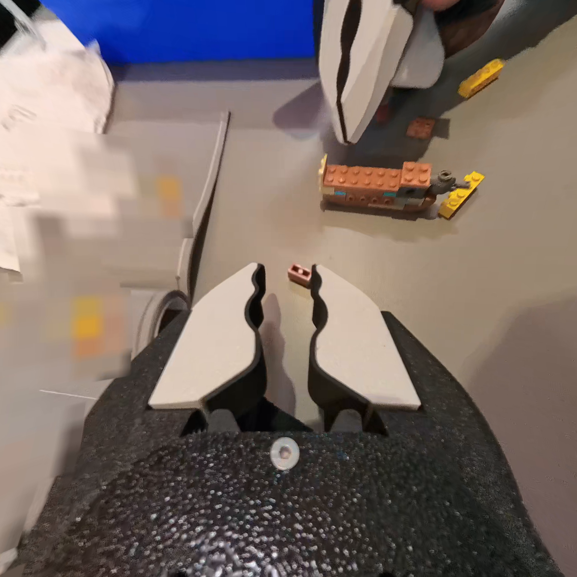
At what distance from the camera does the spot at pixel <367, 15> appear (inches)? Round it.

Estimated at 5 inches.

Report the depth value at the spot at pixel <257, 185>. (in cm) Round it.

Roughly 20 centimetres from the viewpoint.

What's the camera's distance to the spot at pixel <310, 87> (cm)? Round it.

Approximately 22 centimetres.

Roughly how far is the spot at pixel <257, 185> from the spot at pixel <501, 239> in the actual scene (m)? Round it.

About 0.18 metres apart.

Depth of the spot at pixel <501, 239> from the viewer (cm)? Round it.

The camera is 16 centimetres from the spot at pixel <501, 239>.

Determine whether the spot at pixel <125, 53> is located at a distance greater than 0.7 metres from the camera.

no

